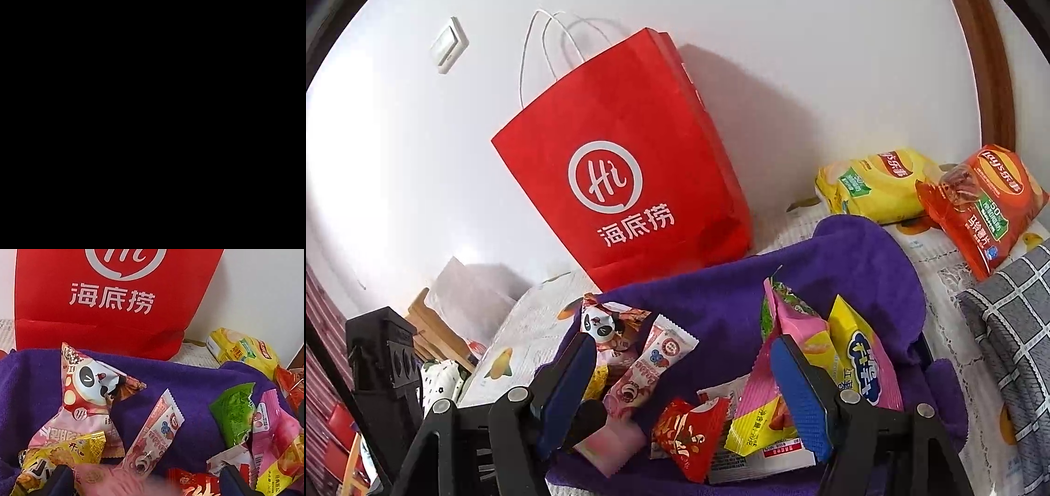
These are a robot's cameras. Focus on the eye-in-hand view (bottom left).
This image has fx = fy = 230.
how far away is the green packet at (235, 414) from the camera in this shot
about 0.227 m
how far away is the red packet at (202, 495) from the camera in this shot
about 0.146 m
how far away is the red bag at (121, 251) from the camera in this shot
about 0.211 m
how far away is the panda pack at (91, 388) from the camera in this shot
about 0.158 m
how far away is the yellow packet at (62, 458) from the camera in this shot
about 0.118 m
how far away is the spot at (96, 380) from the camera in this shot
about 0.161 m
